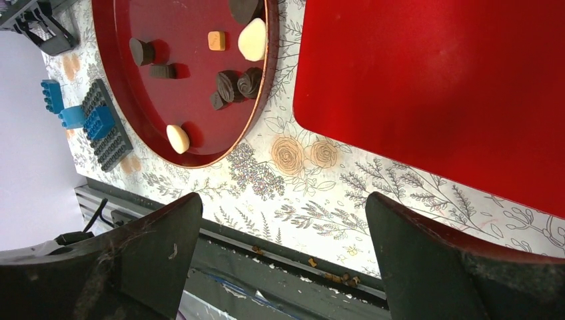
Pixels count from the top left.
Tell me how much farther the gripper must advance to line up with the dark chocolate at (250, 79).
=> 5.8 in
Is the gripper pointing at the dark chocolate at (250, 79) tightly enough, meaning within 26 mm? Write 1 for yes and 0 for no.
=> 0
